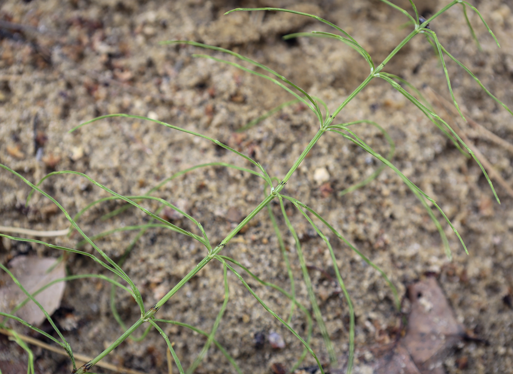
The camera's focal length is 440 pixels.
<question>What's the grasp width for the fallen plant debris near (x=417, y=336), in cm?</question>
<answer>Best guess: 2.5 cm.</answer>
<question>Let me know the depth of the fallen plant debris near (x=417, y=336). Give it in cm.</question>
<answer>Looks like 19.0 cm.</answer>
